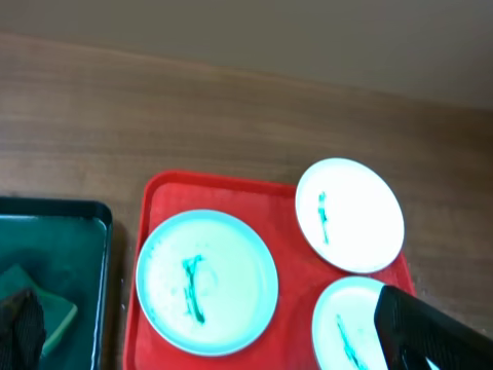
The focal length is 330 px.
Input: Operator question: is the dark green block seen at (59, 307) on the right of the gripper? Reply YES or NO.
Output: NO
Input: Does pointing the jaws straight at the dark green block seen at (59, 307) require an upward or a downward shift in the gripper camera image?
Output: Head down to aim at the dark green block seen at (59, 307).
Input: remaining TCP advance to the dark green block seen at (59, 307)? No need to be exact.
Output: The dark green block seen at (59, 307): 20 centimetres.
